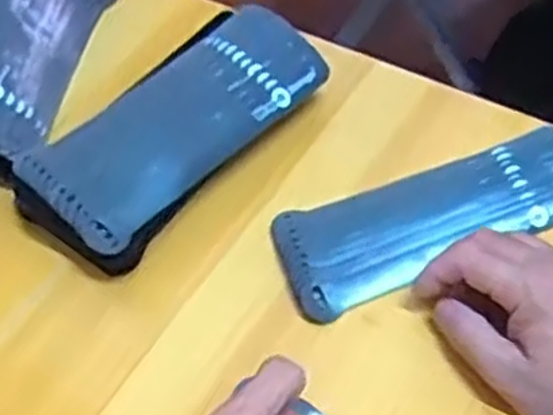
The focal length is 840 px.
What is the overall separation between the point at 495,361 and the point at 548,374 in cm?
3.1

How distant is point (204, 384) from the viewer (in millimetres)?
500

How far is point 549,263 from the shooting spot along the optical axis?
44.3 cm

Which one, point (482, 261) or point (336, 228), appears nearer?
point (482, 261)

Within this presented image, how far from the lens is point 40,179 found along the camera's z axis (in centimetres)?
53.7

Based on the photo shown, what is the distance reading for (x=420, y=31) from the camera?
3.130 ft

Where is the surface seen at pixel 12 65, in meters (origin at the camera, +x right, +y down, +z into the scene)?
(-0.170, -0.091, 0.606)

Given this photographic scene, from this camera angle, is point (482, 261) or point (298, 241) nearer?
point (482, 261)

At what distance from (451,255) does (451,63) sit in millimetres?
545

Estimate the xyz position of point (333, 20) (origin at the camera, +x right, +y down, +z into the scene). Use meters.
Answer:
(0.070, -0.215, 1.013)

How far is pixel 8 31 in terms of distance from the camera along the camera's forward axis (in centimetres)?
61.7

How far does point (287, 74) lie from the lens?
576 millimetres

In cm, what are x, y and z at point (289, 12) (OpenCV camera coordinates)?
(1.9, -22.7, 103.3)

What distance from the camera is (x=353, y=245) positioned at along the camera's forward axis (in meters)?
0.521

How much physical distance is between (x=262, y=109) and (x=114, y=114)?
0.301 feet

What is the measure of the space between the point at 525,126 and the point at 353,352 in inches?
8.26

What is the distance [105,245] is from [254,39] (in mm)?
179

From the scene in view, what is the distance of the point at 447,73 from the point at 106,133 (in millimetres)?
521

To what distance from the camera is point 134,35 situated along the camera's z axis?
0.717m

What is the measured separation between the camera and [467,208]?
53.2 cm
